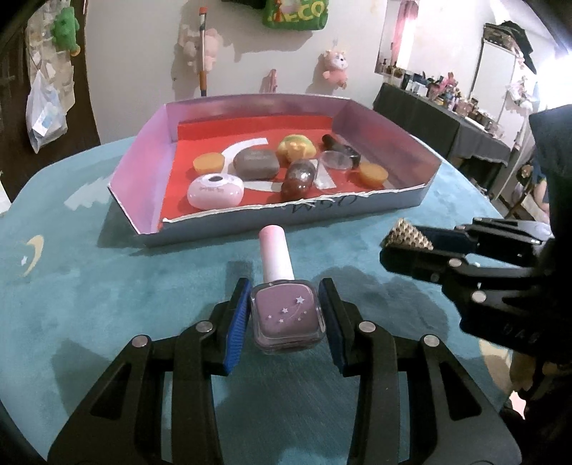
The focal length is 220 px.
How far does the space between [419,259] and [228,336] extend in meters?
0.104

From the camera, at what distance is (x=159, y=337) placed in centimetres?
11.7

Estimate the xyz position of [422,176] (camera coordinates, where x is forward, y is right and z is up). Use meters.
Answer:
(0.231, 0.172, 0.065)

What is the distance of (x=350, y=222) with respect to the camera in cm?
21.0

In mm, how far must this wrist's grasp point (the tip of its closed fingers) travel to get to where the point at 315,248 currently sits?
62

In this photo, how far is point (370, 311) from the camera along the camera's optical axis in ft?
0.481

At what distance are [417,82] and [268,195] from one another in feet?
5.366

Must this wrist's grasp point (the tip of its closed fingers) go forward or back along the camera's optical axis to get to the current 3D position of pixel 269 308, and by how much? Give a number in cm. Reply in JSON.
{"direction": "back", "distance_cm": 2.9}

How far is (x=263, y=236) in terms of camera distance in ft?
0.455

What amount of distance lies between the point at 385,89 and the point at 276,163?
1439 mm

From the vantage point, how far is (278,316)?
0.326ft

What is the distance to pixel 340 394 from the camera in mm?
105

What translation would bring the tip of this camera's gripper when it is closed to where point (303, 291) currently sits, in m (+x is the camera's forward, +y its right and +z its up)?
(-0.021, 0.010, 0.002)

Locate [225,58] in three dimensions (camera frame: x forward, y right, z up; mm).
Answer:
(870, -306, 885)

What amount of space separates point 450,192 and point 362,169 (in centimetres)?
17.9

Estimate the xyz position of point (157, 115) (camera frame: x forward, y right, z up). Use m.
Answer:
(0.221, -0.162, 0.144)

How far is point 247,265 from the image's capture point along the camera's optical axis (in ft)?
0.546

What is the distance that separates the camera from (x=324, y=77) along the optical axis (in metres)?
1.011

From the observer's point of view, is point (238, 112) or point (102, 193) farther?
point (238, 112)

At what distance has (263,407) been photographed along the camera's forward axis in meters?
0.097

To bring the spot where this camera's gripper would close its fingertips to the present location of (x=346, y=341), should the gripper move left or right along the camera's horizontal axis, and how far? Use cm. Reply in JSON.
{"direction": "right", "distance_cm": 2.4}

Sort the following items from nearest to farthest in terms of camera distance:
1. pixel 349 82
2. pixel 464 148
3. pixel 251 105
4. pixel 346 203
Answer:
pixel 346 203, pixel 251 105, pixel 464 148, pixel 349 82

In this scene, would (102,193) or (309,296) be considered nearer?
(309,296)

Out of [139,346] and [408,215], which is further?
[408,215]

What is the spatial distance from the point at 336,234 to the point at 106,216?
9.58 inches

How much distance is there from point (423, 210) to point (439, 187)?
9.9 centimetres

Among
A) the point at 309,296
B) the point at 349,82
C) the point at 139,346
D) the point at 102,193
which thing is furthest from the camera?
the point at 349,82
